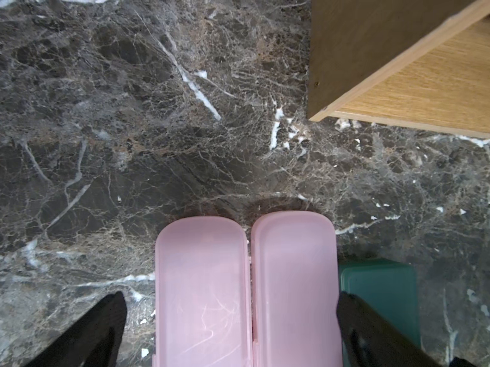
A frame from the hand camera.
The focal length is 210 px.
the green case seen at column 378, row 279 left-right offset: Right 12.1 cm.
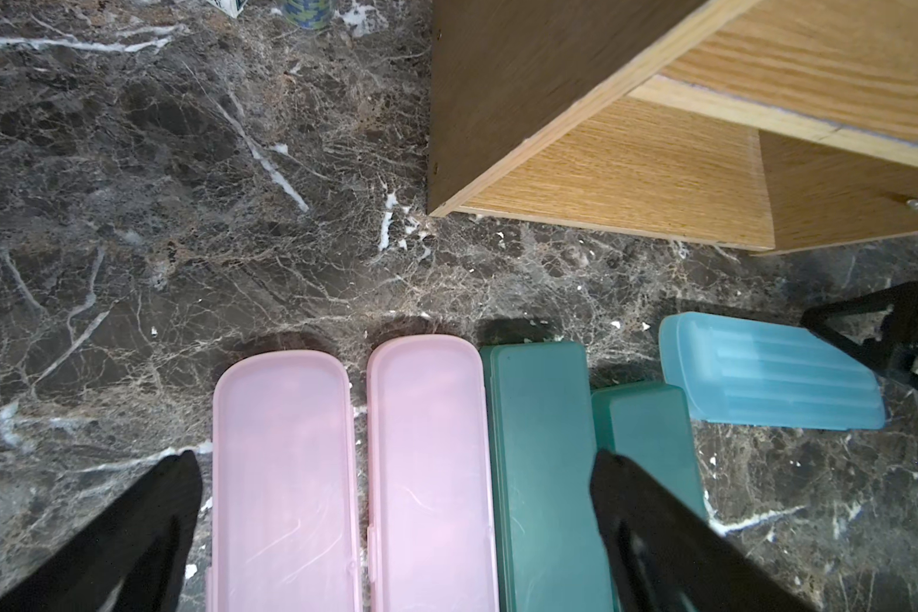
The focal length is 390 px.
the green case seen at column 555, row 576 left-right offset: Right 9.0 cm.
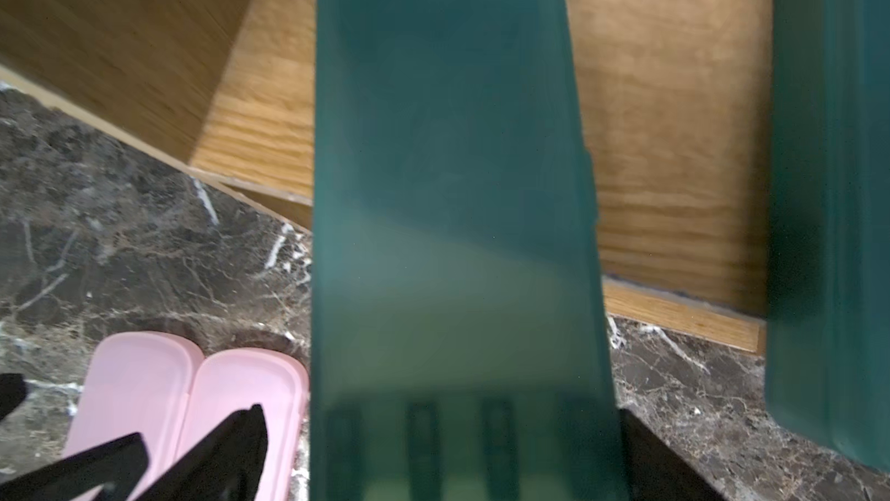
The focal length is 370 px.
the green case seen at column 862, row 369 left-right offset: Right 9.9 cm.
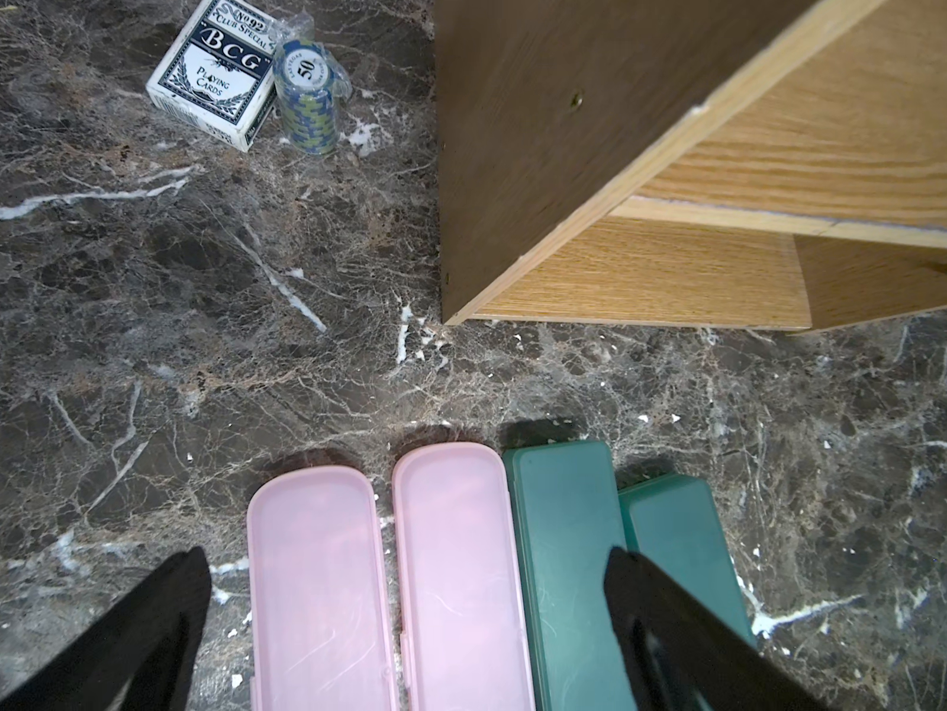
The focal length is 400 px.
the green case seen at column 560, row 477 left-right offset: Right 9.5 cm.
